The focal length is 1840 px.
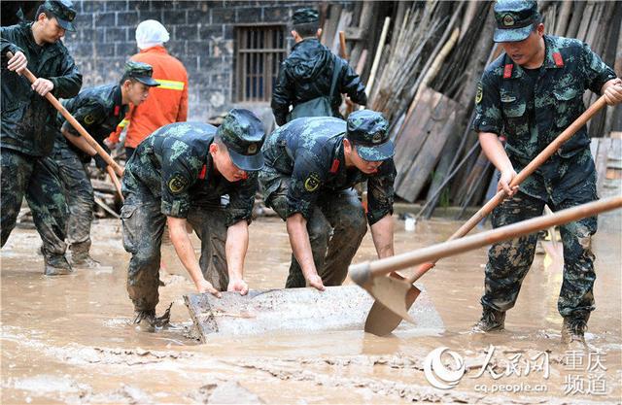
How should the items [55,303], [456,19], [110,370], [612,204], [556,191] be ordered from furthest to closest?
1. [456,19]
2. [55,303]
3. [556,191]
4. [110,370]
5. [612,204]

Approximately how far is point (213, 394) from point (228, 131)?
202 centimetres

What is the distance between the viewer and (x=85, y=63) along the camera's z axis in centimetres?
3209

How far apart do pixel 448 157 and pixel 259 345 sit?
1389cm

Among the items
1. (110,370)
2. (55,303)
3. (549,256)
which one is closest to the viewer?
(110,370)

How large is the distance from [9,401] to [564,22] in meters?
14.7

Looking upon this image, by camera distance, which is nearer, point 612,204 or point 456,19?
point 612,204

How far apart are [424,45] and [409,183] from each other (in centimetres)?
173

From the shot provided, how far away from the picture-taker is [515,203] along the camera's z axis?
33.3ft

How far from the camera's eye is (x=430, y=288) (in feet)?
44.0

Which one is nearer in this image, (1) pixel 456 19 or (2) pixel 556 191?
(2) pixel 556 191

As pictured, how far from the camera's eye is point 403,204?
75.7 ft

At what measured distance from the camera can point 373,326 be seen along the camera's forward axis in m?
9.84

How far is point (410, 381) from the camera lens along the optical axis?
26.6ft

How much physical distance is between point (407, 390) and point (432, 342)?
1801mm

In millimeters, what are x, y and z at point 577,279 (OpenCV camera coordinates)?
(1416, 407, 9766)

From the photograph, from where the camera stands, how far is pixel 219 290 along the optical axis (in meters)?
10.5

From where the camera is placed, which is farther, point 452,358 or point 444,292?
point 444,292

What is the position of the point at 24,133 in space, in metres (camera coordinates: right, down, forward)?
(-2.11, -0.51, 13.54)

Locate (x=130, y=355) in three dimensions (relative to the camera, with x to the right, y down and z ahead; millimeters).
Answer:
(-848, 722, 8656)

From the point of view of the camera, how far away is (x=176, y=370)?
817 centimetres

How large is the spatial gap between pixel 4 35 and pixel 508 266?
4.88m

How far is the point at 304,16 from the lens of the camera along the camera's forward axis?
15.3 metres
